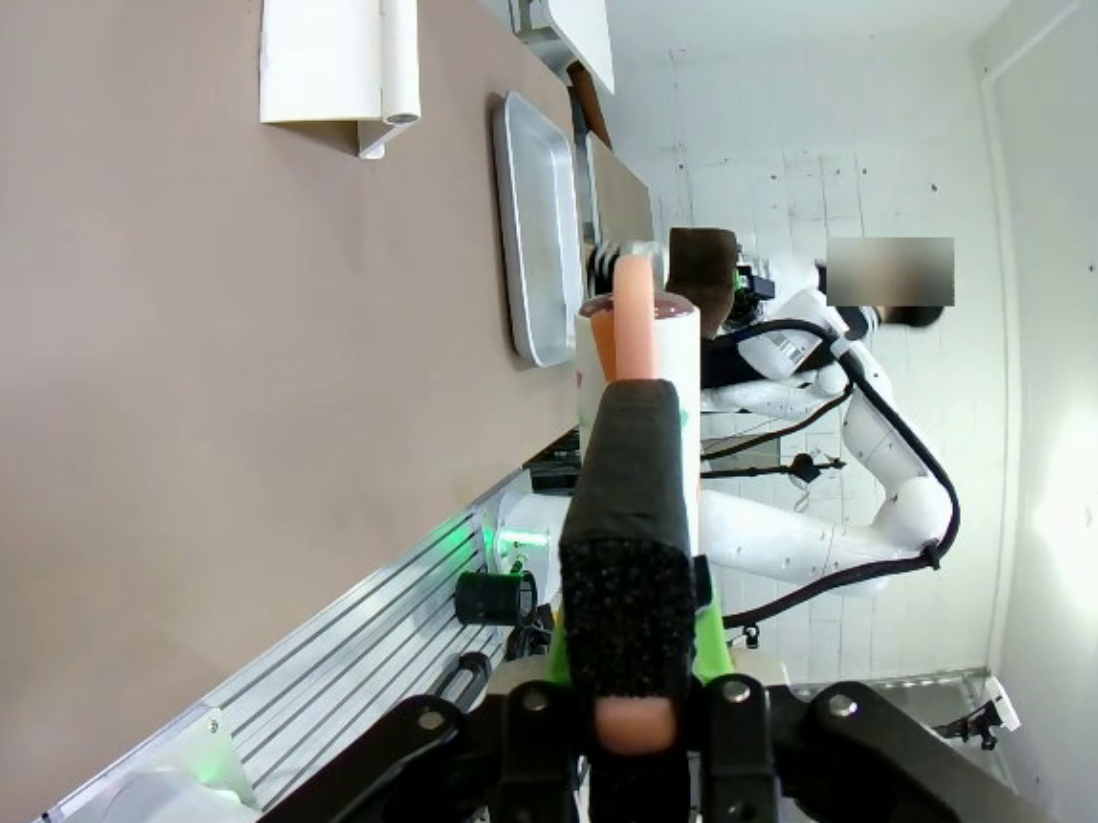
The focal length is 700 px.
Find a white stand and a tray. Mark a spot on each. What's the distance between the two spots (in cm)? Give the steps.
White stand: pixel (341, 50), depth: about 42.2 cm
Tray: pixel (532, 150), depth: about 97.2 cm
Offset in the image plane: about 15.0 cm
Depth offset = 97.2 - 42.2 = 55.0 cm
Total distance = sqrt(offset in the image plane^2 + depth offset^2) = sqrt(15.0^2 + 55.0^2) = 57.0 cm
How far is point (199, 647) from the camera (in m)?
0.332
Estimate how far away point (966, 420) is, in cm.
352.9
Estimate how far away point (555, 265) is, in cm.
106.1
